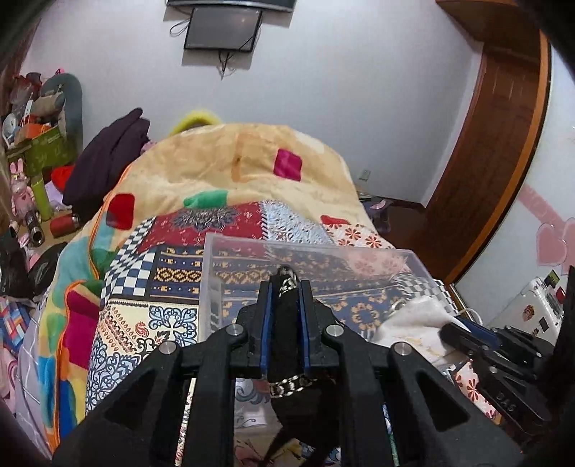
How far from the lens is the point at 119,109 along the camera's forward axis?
94.8cm

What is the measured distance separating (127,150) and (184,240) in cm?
50.0

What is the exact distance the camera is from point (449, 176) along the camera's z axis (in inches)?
65.72

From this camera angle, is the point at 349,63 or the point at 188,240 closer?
the point at 188,240

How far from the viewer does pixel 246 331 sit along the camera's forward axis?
0.257 ft

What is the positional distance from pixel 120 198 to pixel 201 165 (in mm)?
233

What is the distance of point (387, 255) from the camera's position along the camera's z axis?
0.261m

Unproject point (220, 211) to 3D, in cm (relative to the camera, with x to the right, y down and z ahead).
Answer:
(-11.8, -3.7, 37.2)

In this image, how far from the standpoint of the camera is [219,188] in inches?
20.33

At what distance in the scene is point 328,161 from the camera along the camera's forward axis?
697 millimetres

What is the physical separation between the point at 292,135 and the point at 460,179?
1.817 m

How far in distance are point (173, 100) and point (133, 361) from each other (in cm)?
141.6

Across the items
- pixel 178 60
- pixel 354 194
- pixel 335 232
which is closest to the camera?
pixel 335 232

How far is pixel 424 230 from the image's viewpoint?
1799mm

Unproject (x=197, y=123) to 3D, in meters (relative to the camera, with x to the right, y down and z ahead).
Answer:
(-0.558, -0.671, 1.167)

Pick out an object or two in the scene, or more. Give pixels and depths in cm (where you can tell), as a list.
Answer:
- white pouch [417,323]: 15.8 cm
- clear plastic box [230,247]

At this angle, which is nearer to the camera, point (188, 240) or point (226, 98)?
point (188, 240)

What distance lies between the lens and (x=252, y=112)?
123.3cm
